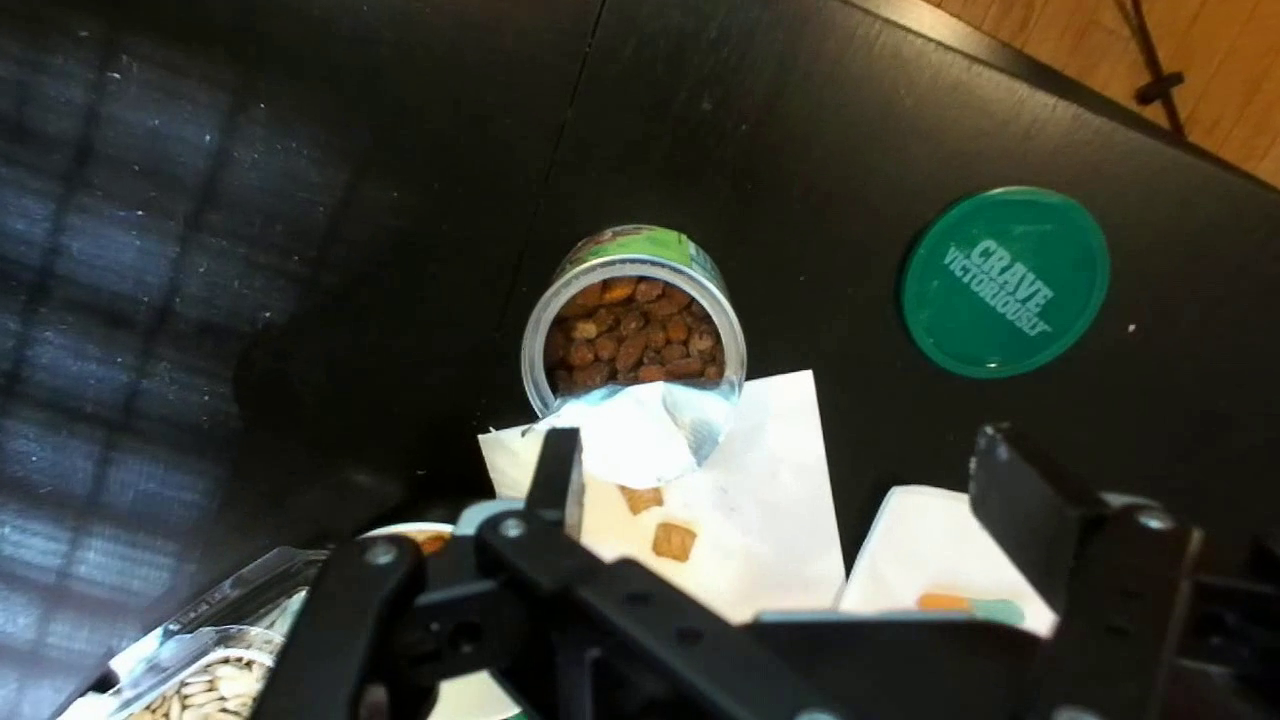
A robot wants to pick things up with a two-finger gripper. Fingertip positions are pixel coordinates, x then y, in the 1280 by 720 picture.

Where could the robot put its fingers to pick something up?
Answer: [[548, 422], [732, 284]]

